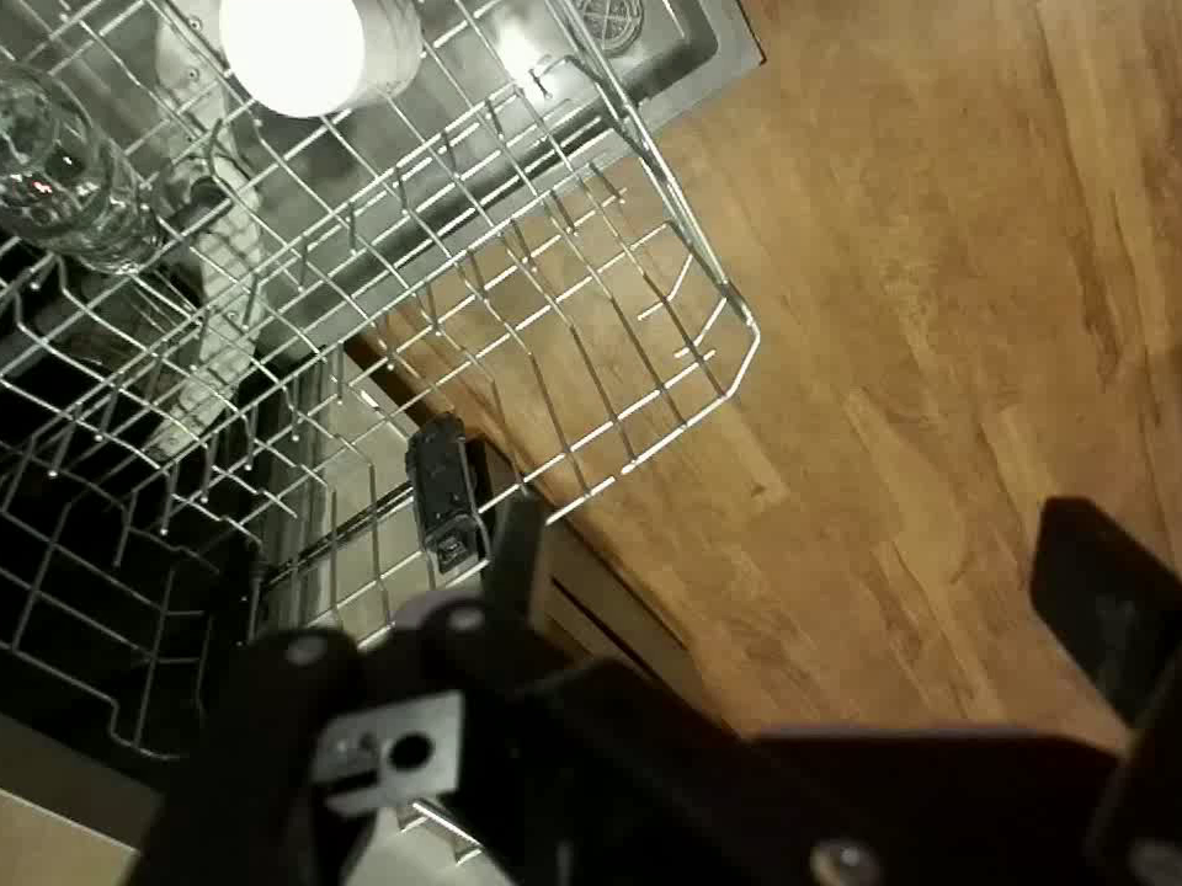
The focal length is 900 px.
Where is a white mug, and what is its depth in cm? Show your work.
Pixel: (324, 53)
Opposite edges: (228, 59), (420, 59)
Span in the image = 420 − 228 = 192 px
True span ≈ 11.3 cm
Depth = focal length × true span / span in the image = 900 × 11.3 / 192 = 53.0 cm
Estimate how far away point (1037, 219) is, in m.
1.49
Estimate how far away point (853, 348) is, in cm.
157.2
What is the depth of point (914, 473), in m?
1.78
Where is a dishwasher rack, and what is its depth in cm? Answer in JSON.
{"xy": [198, 469], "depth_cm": 74.7}
